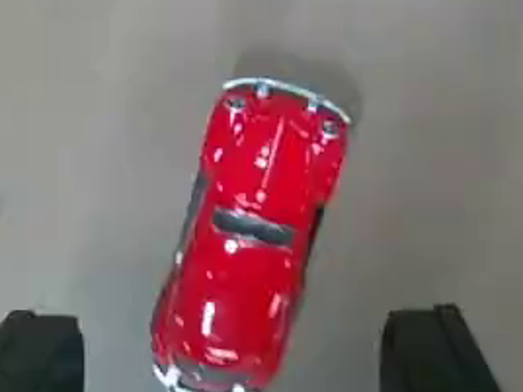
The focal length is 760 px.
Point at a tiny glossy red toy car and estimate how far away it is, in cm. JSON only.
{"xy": [274, 141], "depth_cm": 23.0}
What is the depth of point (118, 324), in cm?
27.5
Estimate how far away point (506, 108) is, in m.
0.257
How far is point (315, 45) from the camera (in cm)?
25.5
